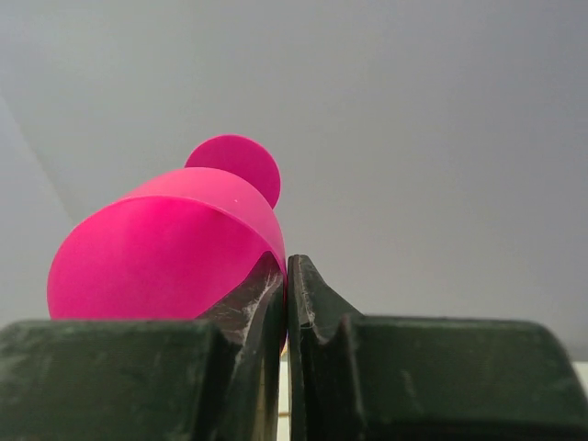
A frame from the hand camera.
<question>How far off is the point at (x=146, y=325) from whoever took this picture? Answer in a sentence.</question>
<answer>Seen from the camera, the point at (x=146, y=325) lies at a depth of 3.4 centimetres.</answer>
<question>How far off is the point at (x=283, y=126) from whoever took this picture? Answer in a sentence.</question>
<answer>Seen from the camera, the point at (x=283, y=126) lies at a depth of 66.3 centimetres.</answer>
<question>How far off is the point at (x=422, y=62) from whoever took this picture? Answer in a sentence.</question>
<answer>Seen from the camera, the point at (x=422, y=62) lies at a depth of 56.2 centimetres.</answer>
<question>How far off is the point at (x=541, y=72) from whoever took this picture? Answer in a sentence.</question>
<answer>Seen from the camera, the point at (x=541, y=72) lies at a depth of 52.6 centimetres.</answer>
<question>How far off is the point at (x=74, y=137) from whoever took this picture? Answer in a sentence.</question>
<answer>Seen from the camera, the point at (x=74, y=137) lies at a depth of 79.0 centimetres.</answer>
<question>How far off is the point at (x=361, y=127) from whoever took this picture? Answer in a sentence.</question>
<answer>Seen from the camera, the point at (x=361, y=127) lies at a depth of 62.9 centimetres.</answer>
